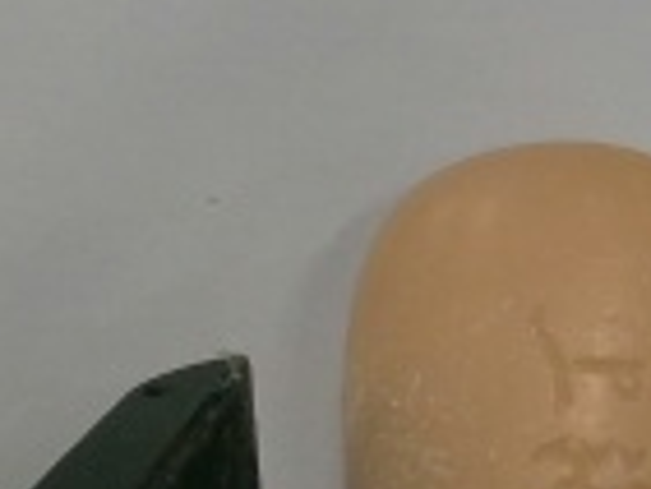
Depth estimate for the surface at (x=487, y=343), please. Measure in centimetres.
about 11.9 cm
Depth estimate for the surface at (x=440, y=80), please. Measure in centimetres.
about 17.1 cm
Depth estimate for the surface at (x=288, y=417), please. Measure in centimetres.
about 14.4 cm
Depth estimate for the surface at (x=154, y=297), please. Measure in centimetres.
about 15.7 cm
